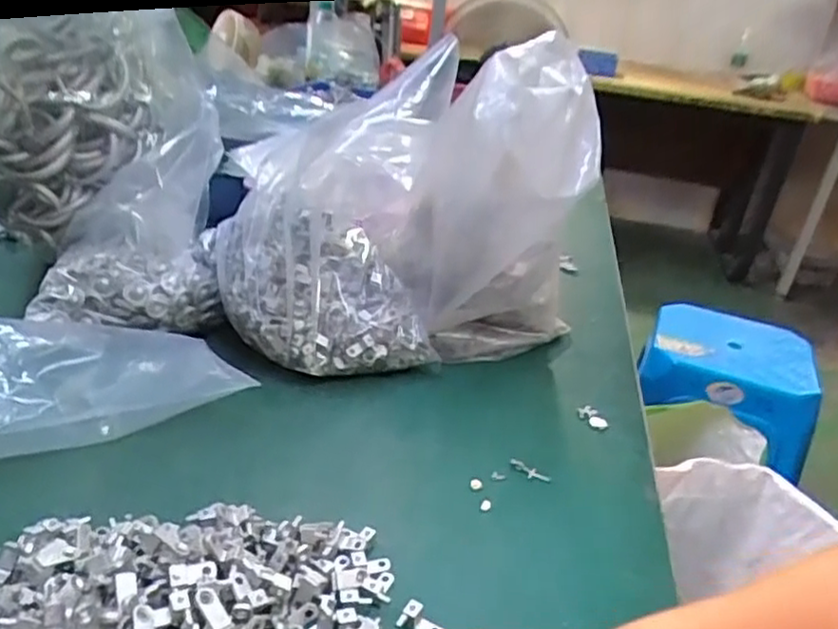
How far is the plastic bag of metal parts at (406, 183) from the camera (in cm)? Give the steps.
Opposite edges: (232, 154), (599, 154)
Real size ≈ 31.1 cm
Size in the image = 599 − 232 = 367 px
Focal length ≈ 680 px
Depth = focal length × real size / size in the image = 680 × 31.1 / 367 = 57.6 cm
